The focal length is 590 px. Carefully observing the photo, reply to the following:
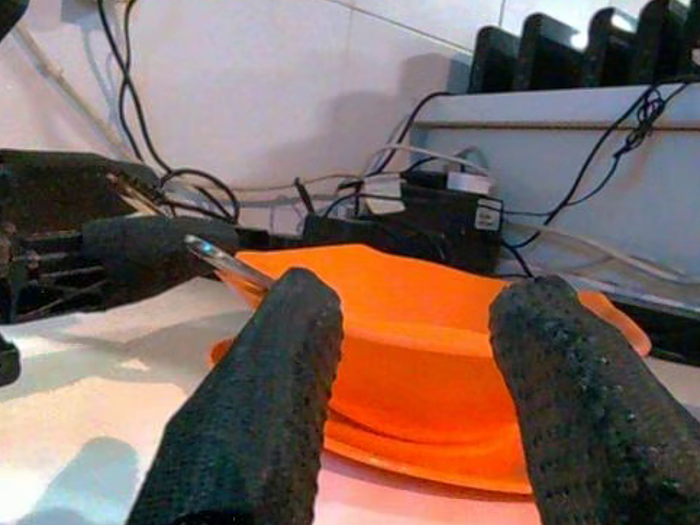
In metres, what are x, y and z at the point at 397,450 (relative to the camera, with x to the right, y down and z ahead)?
(0.019, 0.073, 0.227)

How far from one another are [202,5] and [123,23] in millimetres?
98

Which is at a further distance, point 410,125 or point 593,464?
point 410,125

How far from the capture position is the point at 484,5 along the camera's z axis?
0.89 meters

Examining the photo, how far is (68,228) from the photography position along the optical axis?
192 mm

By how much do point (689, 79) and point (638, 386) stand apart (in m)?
0.56

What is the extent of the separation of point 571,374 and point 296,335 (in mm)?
37

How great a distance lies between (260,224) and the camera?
75.1 centimetres

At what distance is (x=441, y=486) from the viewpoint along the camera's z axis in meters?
0.22

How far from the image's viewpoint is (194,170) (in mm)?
696

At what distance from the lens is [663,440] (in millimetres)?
60

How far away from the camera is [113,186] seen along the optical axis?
8.15 inches

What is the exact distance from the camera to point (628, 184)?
561mm

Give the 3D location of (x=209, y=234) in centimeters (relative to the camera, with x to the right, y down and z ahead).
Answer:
(-4.7, -0.9, 19.6)

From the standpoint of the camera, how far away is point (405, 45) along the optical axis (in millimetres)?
824

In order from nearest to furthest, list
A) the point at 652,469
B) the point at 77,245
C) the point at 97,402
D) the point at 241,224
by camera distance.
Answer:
1. the point at 652,469
2. the point at 77,245
3. the point at 97,402
4. the point at 241,224

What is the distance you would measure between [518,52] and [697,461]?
2.543ft

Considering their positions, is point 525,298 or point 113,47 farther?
point 113,47

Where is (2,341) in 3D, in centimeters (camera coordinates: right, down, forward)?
(-8.6, 2.0, 14.9)

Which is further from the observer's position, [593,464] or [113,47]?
[113,47]

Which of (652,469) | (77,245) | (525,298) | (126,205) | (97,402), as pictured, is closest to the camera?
(652,469)

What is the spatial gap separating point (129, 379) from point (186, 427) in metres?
0.24

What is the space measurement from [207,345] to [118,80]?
41.8 cm
